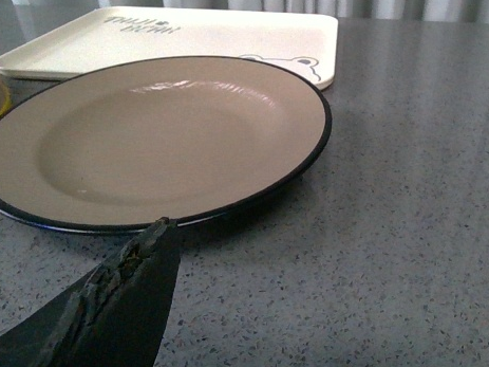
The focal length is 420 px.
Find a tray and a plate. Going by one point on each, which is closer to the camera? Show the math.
Tray: at (117, 35), depth: about 60.4 cm
Plate: at (183, 139), depth: about 32.1 cm
Comparison: 32.1 < 60.4
Closer: plate
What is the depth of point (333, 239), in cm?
25.8
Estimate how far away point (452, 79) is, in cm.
48.9
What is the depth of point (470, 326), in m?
0.21
